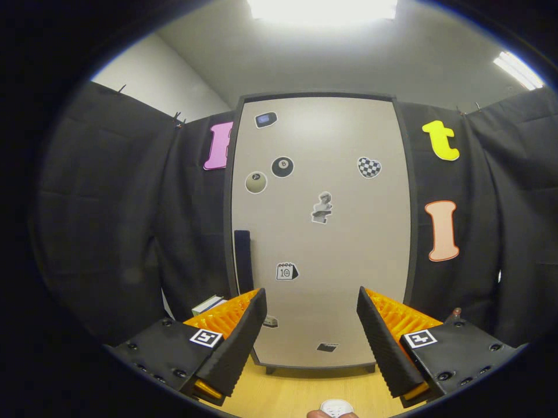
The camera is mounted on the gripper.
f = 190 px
What's the camera depth reading for the tall shoe cabinet seen at column 321, row 175? Use cm. Round it. Reply in plain English.
Answer:
Approximately 33 centimetres.
Not the pixel distance, the real one: how far is the point at column 189, row 135 from the dark vertical handle seen at column 242, row 260? Use cm. Round it. Reply in plain English.
Answer:
105 centimetres
What is the depth value of the dark vertical handle seen at column 242, row 260? Use cm. Round it. Reply in plain English.
Answer:
Roughly 33 centimetres from the viewpoint.
Checking: how far is the point at column 382, row 89 from my camera right now? Use cm. Round it. Reply in plain English.
Answer:
143 centimetres, roughly.
is the point at column 296, row 247 behind the point at column 189, row 135 depth-wise
Yes or no?
Answer:
No.
Estimate the camera's range to the point at column 250, row 117. Use cm. Round it. Reply in plain English.
Answer:
Roughly 37 centimetres from the viewpoint.
From where the camera is, is the point at column 443, row 137 the more distant one compared to the point at column 404, row 92? Yes or no?
Answer:
No.
